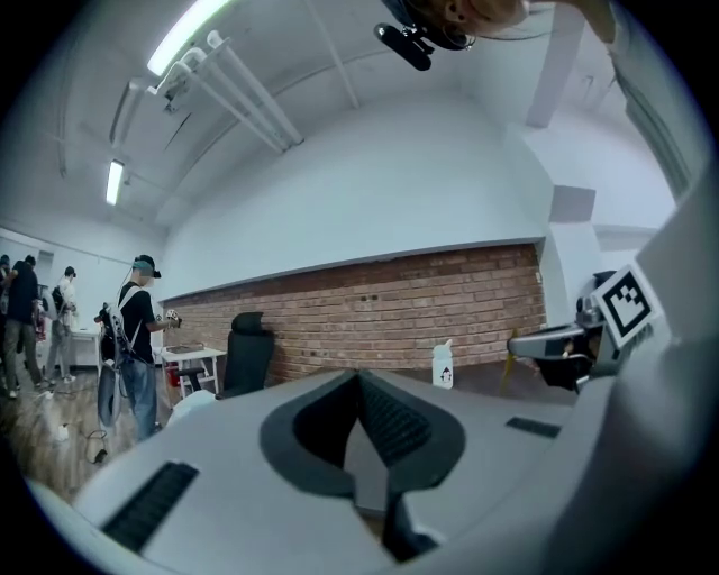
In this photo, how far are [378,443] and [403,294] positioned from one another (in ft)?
3.138

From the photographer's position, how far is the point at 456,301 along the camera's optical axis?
0.890 m

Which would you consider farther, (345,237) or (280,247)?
(280,247)

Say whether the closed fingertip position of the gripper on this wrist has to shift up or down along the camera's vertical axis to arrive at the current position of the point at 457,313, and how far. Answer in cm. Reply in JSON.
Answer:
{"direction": "down", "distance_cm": 10.7}

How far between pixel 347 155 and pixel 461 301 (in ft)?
4.366

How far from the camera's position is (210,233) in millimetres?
1667

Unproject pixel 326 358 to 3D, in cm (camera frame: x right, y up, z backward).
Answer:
(-21.5, -49.2, -107.6)

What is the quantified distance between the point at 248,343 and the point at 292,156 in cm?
174.1

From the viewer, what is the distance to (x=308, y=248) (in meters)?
1.095

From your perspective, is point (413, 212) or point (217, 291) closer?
point (413, 212)

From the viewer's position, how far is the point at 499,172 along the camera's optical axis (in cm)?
75.9

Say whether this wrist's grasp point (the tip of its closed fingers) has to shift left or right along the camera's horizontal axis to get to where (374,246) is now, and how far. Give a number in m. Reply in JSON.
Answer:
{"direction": "right", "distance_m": 0.085}

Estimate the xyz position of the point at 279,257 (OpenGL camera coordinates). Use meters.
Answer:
(-0.582, 0.208, -1.171)

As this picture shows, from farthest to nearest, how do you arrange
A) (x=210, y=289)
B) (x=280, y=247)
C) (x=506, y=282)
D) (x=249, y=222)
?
1. (x=210, y=289)
2. (x=249, y=222)
3. (x=280, y=247)
4. (x=506, y=282)

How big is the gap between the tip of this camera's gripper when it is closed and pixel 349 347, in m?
0.993

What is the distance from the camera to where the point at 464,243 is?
0.794 metres

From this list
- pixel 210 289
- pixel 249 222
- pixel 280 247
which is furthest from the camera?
pixel 210 289

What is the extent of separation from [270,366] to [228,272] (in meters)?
0.956

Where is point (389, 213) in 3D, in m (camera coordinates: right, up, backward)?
(0.183, 0.427, -0.949)

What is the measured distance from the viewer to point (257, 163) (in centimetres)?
157.8

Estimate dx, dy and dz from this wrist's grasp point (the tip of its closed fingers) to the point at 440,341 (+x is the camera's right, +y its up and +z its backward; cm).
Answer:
(46.1, -26.6, -76.9)

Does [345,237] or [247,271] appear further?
[247,271]

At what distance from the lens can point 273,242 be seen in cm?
122.1

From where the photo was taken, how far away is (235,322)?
1.174 m

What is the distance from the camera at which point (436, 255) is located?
0.966m

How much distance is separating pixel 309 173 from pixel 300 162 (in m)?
0.244

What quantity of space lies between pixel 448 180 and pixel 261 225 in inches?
57.92
